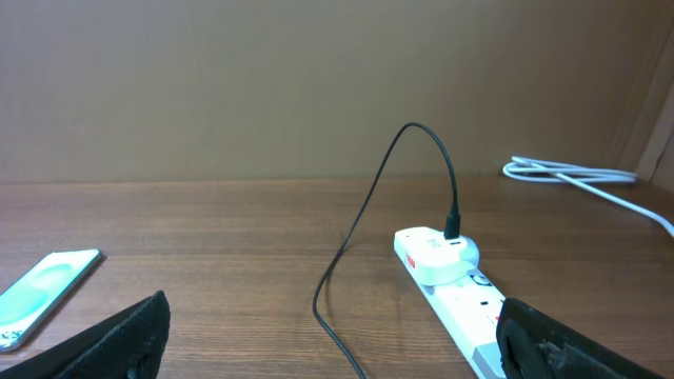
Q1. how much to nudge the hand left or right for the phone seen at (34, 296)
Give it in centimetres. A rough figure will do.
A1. 32 centimetres to the left

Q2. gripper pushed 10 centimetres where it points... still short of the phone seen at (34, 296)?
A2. yes

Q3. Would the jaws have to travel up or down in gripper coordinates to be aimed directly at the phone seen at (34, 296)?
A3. down

